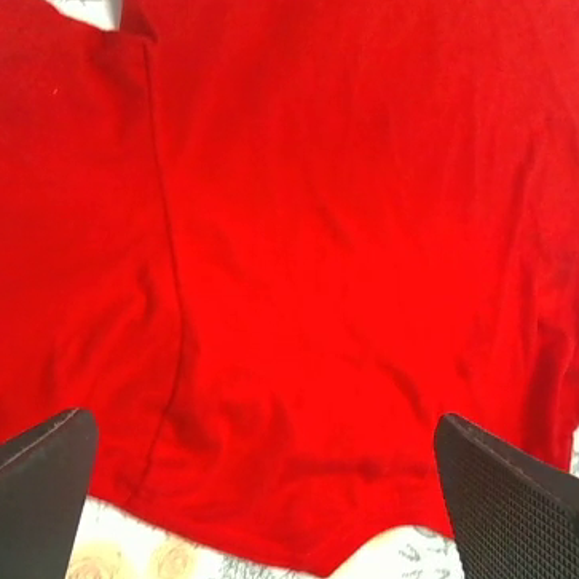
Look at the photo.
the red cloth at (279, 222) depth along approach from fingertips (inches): 7.0
